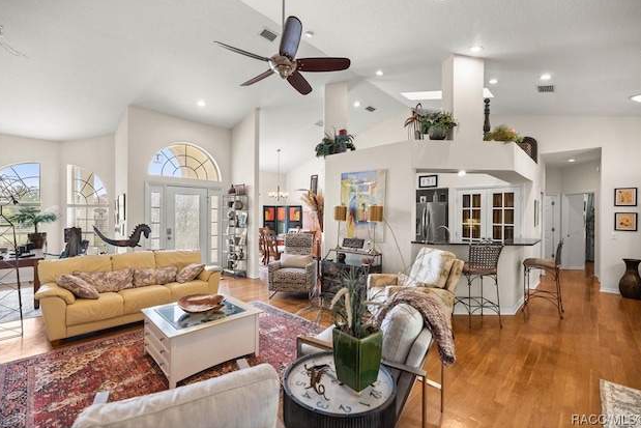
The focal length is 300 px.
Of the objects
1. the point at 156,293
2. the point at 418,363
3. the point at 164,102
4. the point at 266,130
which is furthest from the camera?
the point at 266,130

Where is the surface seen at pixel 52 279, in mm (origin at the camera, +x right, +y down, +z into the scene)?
(-3095, 751, 3456)

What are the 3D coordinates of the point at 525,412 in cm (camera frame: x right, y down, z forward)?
(150, 146, 226)

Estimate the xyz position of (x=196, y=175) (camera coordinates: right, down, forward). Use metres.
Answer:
(-2.79, -0.86, 6.73)

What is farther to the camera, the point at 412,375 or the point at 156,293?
the point at 156,293

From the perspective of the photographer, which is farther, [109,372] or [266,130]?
[266,130]

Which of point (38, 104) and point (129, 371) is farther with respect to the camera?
point (38, 104)

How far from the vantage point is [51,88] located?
4411 millimetres

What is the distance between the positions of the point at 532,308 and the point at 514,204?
2.30 metres

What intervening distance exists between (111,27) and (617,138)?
323 inches

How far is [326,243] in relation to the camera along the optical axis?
17.4ft

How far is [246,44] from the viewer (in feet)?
14.5

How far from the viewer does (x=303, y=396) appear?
144 centimetres

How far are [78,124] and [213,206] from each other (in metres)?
2.94

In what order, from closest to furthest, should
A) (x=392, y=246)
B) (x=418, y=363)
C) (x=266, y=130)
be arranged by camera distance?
(x=418, y=363) < (x=392, y=246) < (x=266, y=130)

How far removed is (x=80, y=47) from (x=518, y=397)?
19.7ft

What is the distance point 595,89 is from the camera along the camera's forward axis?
4.43 meters

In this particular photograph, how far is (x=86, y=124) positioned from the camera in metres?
5.77

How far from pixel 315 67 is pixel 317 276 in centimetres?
379

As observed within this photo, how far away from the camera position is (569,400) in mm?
2410

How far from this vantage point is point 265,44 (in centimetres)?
444

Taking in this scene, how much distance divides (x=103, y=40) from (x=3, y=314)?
3.84m

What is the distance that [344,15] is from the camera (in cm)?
345
